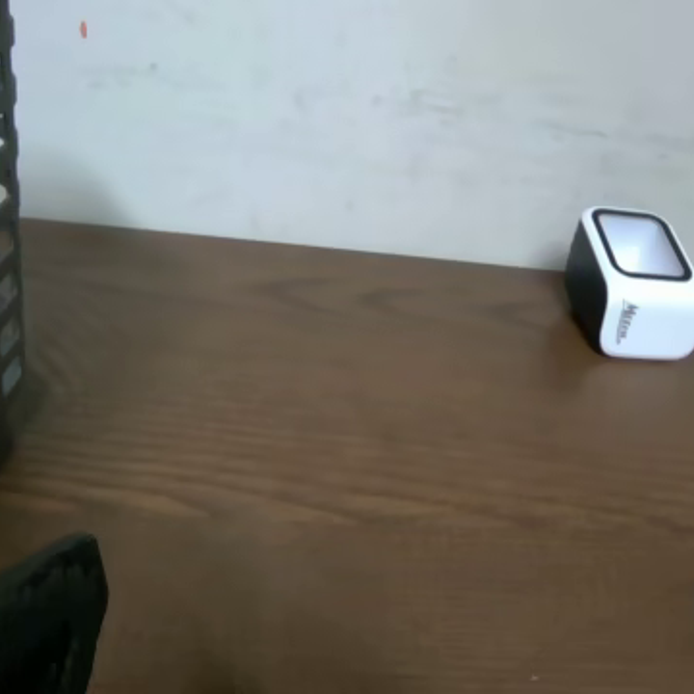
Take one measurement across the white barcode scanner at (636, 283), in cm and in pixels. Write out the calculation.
Real size ≈ 12.8 cm
Endpoints: (630, 358), (643, 212)
Size in pixels = √((643 - 630)² + (358 - 212)²) = 147 px
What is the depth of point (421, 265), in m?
0.619
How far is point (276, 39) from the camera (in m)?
0.511
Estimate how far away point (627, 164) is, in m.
0.589
